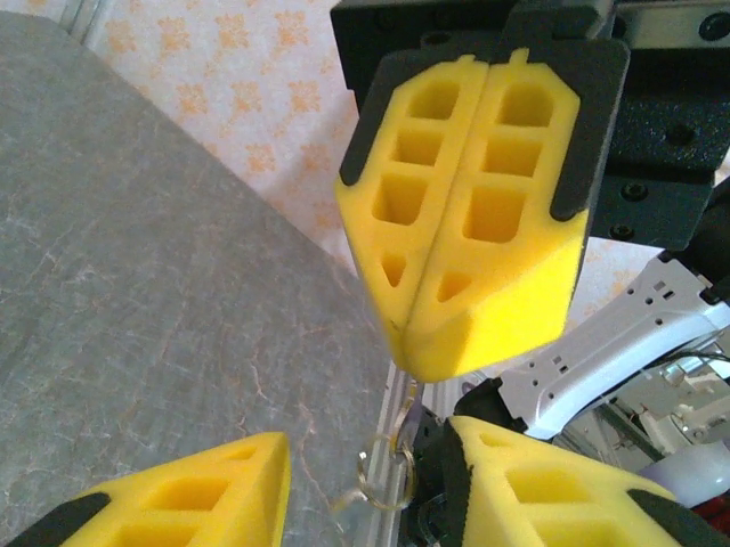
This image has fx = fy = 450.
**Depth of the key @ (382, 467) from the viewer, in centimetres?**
47.4 cm

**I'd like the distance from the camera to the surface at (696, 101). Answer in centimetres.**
10.5 cm

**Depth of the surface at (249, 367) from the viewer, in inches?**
17.7 in

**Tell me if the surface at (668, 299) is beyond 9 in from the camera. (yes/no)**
Yes

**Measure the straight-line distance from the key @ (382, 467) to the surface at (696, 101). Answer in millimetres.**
447 mm

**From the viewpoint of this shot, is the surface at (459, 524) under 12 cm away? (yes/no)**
Yes

